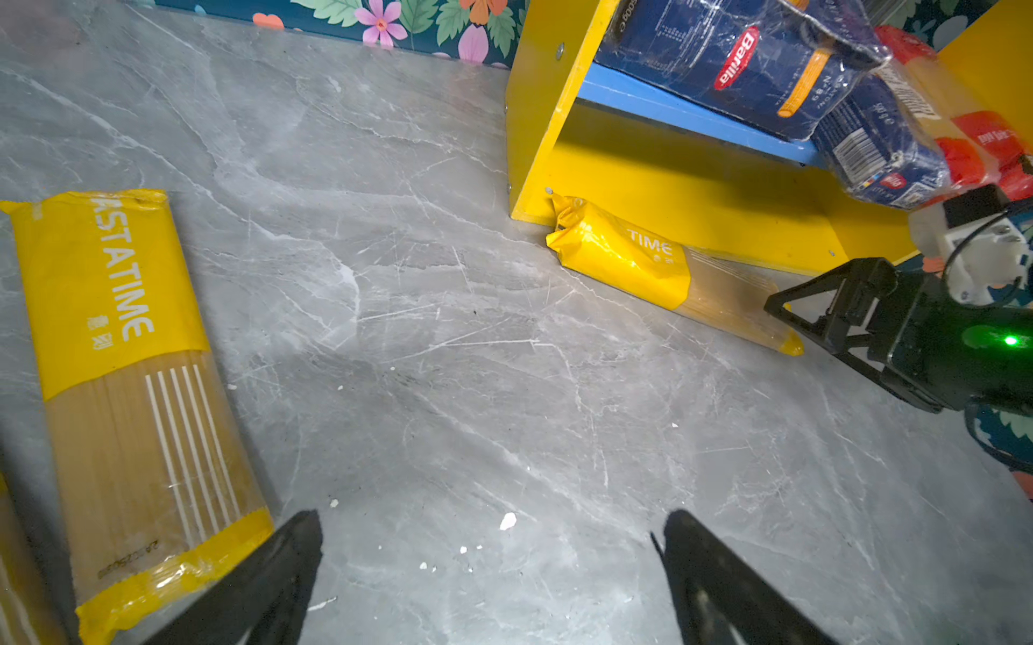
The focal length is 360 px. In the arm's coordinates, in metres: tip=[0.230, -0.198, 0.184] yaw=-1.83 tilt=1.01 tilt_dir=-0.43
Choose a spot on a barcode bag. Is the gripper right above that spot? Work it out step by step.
Barcode bag: at (163, 507)
Spot straight below the gripper: (422, 542)
Gap right in the image ≈ -0.141 m
Gap up in the image ≈ 0.015 m
Image right, in the arm's axes = (cos(yaw), sin(yaw)) = (cos(-1.83), sin(-1.83)) = (-0.256, -0.967)
Image up, in the arm's axes = (-sin(yaw), cos(yaw)) = (0.967, -0.256)
Move = gap right × image right + gap up × image up = -0.141 × (-0.256, -0.967) + 0.015 × (0.967, -0.256) = (0.051, 0.133) m
Goal = tip + move = (0.230, -0.198) + (0.051, 0.133) = (0.281, -0.065) m
Length of the move = √(0.051² + 0.133²) = 0.142 m
Lined up (within 0.02 m)? 0.142 ≥ 0.02, so no
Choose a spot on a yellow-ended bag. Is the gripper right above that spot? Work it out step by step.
Yellow-ended bag: at (608, 249)
Spot straight below the gripper: (422, 542)
Gap right in the image ≈ 0.150 m
Gap up in the image ≈ 0.228 m
Image right, in the arm's axes = (cos(yaw), sin(yaw)) = (cos(-1.83), sin(-1.83)) = (-0.256, -0.967)
Image up, in the arm's axes = (-sin(yaw), cos(yaw)) = (0.967, -0.256)
Move = gap right × image right + gap up × image up = 0.150 × (-0.256, -0.967) + 0.228 × (0.967, -0.256) = (0.182, -0.203) m
Goal = tip + move = (0.230, -0.198) + (0.182, -0.203) = (0.412, -0.401) m
Length of the move = √(0.182² + (-0.203)²) = 0.273 m
Lined up (within 0.02 m)? 0.273 ≥ 0.02, so no
